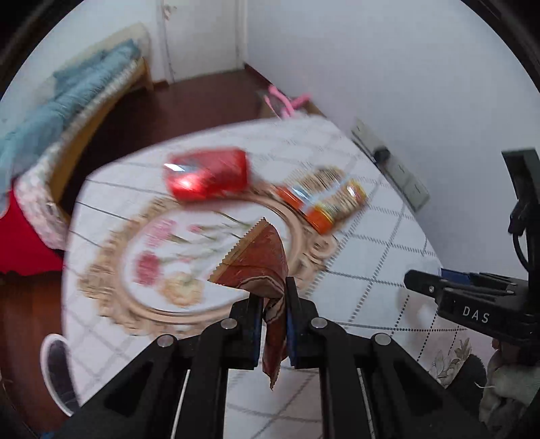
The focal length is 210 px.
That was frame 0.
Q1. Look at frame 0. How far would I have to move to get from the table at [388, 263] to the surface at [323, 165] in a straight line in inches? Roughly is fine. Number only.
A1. 7

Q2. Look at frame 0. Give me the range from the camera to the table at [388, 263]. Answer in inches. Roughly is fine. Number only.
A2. 9

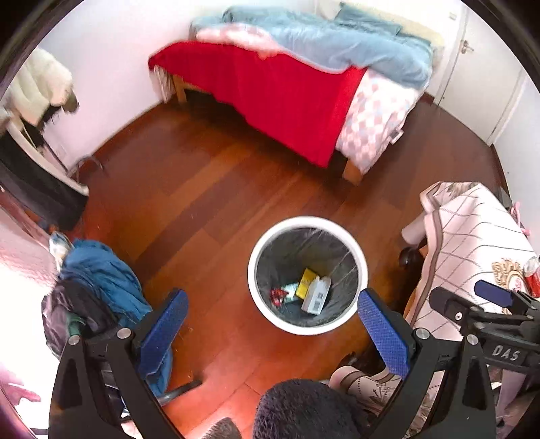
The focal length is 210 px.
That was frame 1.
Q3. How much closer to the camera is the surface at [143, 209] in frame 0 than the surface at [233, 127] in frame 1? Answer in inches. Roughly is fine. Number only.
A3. 30

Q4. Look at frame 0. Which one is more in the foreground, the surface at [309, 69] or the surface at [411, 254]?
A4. surface at [411, 254]

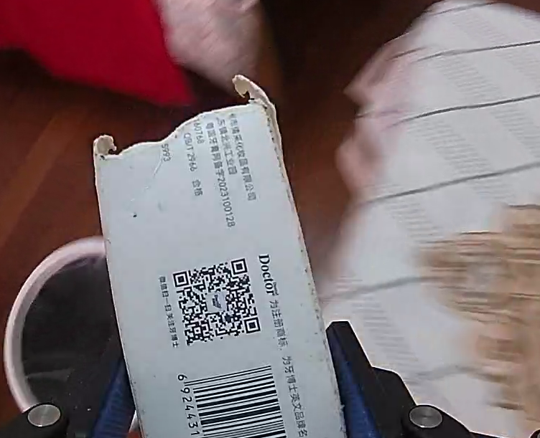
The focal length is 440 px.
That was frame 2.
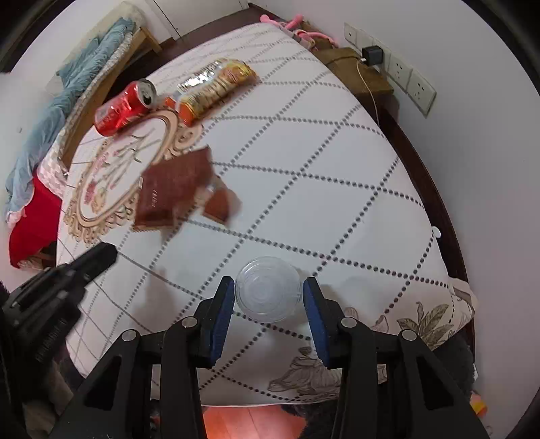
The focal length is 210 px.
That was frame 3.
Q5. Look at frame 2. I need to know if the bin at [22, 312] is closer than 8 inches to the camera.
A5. No

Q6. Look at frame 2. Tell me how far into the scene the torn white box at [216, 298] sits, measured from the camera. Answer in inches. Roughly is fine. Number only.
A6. 4

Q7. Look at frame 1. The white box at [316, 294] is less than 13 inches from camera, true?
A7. No

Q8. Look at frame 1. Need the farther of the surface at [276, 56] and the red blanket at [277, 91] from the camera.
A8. red blanket at [277, 91]

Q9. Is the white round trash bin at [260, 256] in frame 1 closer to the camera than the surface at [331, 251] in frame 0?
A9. No

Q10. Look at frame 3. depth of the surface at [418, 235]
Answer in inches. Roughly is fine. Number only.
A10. 5

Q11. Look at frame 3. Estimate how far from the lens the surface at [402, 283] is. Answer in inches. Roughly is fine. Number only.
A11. 5

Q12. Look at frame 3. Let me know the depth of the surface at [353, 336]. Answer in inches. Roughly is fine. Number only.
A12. 3

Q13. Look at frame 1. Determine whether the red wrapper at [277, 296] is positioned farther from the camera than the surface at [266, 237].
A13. Yes

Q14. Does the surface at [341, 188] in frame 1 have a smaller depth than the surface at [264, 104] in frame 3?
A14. No

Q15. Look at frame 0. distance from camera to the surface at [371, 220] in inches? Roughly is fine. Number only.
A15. 10

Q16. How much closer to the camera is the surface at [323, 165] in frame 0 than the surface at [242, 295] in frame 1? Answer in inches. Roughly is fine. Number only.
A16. 12

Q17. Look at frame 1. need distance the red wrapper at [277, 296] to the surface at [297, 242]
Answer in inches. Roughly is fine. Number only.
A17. 7

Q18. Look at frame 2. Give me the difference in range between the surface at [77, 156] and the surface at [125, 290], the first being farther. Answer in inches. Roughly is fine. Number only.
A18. 33

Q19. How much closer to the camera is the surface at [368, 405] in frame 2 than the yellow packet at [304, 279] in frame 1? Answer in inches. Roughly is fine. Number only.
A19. 20

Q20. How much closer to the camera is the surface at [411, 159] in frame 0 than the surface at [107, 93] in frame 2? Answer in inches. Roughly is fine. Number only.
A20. 20

